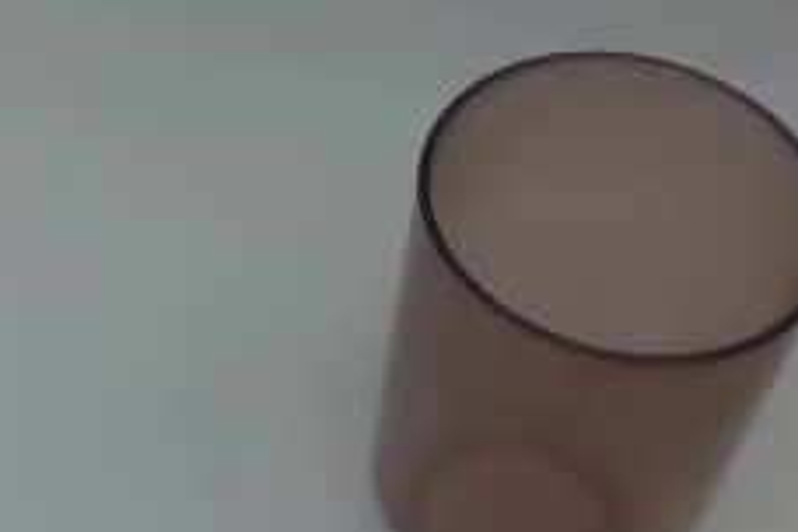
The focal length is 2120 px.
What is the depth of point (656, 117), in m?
0.370
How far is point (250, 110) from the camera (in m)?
0.492
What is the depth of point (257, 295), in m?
0.458
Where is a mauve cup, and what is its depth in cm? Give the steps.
Position in the image: (628, 229)
Opposite edges: (401, 304), (777, 365)
Apparent span = √((777 − 401)² + (365 − 304)²) = 381 px
Actual span ≈ 6.3 cm
Depth = focal length × actual span ÷ apparent span = 2120 × 6.3 ÷ 381 = 35.1 cm
